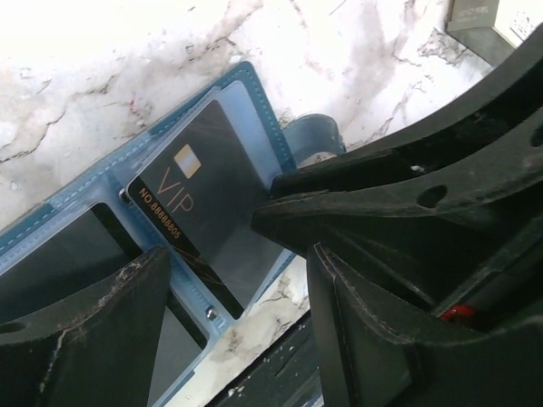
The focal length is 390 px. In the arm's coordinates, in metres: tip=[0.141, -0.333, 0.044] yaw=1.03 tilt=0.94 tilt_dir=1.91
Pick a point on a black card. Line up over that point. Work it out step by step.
Black card: at (197, 191)
Going straight down, the gripper lands at: (204, 240)
Offset right in the picture ≈ -0.003 m
Offset up in the picture ≈ 0.020 m
Picture right, in the arm's axes = (cos(yaw), sin(yaw)) = (cos(1.03), sin(1.03)) = (0.515, 0.857)
Picture up, in the arm's axes = (-sin(yaw), cos(yaw)) = (-0.857, 0.515)
Move = offset right × picture right + offset up × picture up = -0.003 × (0.515, 0.857) + 0.020 × (-0.857, 0.515) = (-0.019, 0.008) m
Goal = tip + move = (0.141, -0.333) + (-0.019, 0.008) = (0.122, -0.325) m
Length of the move = √((-0.019)² + 0.008²) = 0.021 m
Already lined up (within 0.02 m)? 0.021 ≥ 0.02, so no
